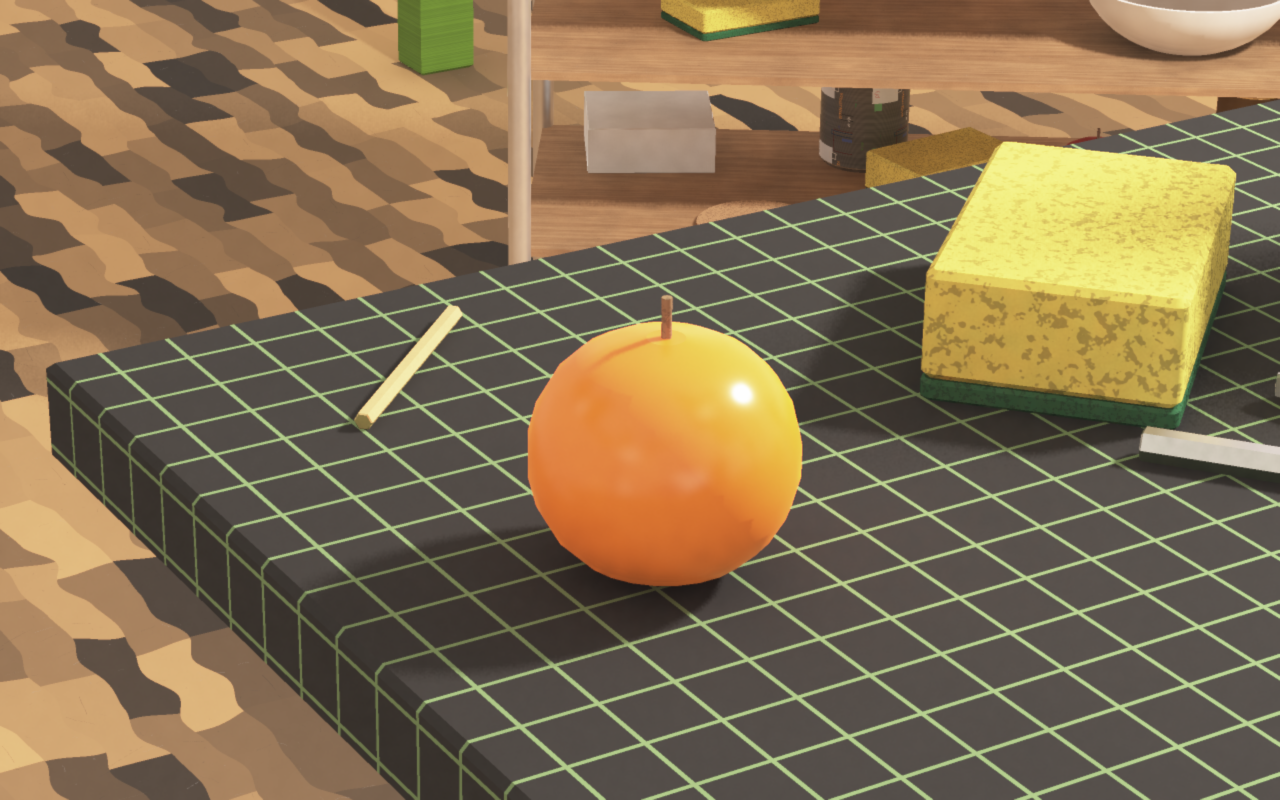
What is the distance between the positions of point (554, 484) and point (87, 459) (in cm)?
17.8

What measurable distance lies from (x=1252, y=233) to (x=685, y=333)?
28.7 centimetres

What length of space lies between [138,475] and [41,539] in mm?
1934

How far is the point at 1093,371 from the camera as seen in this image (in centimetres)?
85.5

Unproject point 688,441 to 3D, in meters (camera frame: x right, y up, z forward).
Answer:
(0.011, -0.009, 0.738)

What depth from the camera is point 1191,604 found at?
0.77 meters

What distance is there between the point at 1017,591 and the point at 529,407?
156 millimetres

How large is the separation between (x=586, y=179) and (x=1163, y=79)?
1.611ft

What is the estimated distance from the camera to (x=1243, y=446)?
0.83 metres

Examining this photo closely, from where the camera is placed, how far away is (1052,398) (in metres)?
0.86

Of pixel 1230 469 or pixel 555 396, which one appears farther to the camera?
pixel 1230 469

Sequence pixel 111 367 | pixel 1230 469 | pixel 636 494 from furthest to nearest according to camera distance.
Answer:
pixel 111 367 → pixel 1230 469 → pixel 636 494

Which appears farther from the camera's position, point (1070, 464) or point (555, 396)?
point (1070, 464)

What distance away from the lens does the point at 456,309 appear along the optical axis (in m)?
0.91

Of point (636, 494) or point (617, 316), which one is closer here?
point (636, 494)

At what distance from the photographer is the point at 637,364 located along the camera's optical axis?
748 millimetres

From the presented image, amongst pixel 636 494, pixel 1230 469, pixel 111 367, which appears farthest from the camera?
pixel 111 367

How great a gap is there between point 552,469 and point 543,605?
3.5 centimetres

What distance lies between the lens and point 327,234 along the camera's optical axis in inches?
132.86

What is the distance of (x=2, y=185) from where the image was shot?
137.43 inches

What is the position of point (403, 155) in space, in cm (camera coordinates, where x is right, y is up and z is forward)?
(-26.1, 27.0, 359.1)

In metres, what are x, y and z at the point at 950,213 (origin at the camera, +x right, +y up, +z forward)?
(0.095, 0.057, 0.997)

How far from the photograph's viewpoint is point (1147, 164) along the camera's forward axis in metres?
0.93
